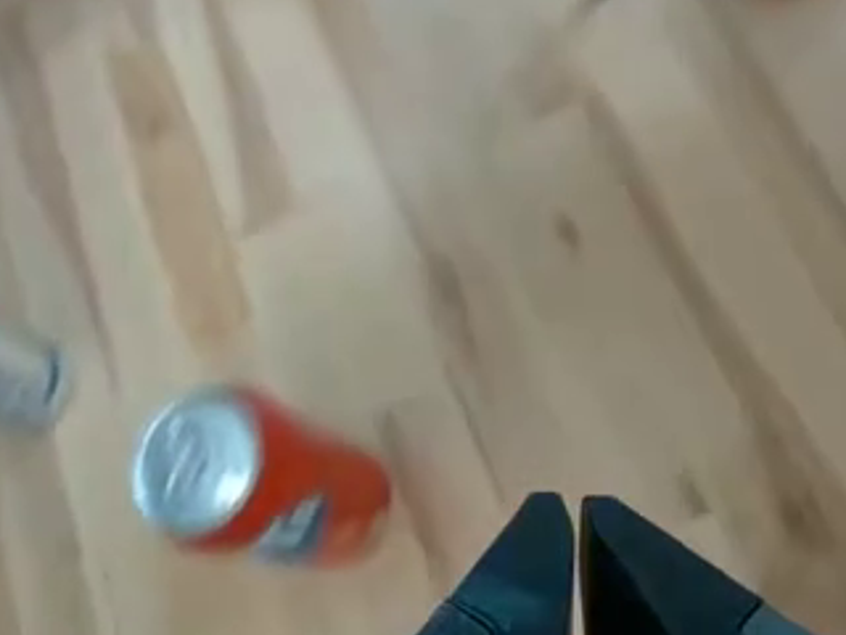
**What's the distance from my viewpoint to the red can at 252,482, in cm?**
30.8 cm

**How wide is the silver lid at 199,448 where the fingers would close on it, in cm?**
5.4 cm

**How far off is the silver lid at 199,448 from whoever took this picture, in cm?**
31.5 cm

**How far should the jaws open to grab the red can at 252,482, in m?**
0.055 m

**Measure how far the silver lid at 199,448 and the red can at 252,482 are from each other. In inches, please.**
1.0 in

